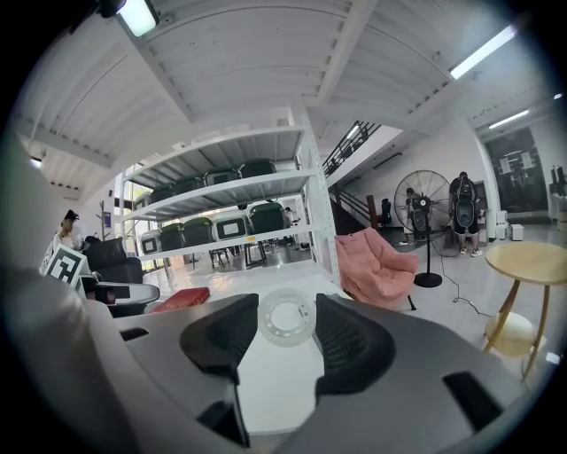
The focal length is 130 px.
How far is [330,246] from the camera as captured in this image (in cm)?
104.8

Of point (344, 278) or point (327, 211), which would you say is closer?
point (327, 211)

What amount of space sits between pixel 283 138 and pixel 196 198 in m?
1.011

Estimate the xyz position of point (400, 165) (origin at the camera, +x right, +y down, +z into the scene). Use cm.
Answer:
(373.8, -202.4, 334.0)

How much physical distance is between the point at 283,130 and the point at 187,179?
39.32 inches

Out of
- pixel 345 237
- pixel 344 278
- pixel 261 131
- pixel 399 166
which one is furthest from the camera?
pixel 399 166

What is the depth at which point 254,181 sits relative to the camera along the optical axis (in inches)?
39.55

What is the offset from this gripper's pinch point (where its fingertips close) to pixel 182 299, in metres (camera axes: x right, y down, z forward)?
(-0.474, 0.282, 0.385)

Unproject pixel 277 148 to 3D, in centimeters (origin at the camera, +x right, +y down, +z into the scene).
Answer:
(-9.1, -87.5, 135.9)

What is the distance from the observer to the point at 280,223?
1.157m

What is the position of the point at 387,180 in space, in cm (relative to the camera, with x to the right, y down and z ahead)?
(367.5, -170.5, 403.0)

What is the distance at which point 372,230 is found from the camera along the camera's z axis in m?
1.582

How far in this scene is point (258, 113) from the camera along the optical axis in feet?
5.172

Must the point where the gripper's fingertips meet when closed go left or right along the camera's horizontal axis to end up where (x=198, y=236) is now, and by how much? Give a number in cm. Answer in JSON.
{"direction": "left", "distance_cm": 78.9}

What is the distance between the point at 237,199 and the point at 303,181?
2.526 feet

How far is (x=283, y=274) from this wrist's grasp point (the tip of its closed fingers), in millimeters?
1317

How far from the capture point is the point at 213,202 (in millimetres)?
1340

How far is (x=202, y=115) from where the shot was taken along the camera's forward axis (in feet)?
4.786

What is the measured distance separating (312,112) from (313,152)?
132.1 cm

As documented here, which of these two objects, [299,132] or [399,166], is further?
[399,166]

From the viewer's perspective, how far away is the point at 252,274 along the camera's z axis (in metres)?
1.467

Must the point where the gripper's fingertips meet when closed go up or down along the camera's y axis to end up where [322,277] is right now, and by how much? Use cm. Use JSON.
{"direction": "down", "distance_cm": 21.5}

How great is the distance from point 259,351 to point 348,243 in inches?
57.85

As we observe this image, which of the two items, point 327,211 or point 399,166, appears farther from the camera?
point 399,166

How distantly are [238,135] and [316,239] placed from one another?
1.392 meters

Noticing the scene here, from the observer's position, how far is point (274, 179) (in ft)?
3.351

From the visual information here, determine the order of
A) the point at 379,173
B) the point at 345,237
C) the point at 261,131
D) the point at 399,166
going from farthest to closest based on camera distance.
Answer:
the point at 379,173
the point at 399,166
the point at 345,237
the point at 261,131
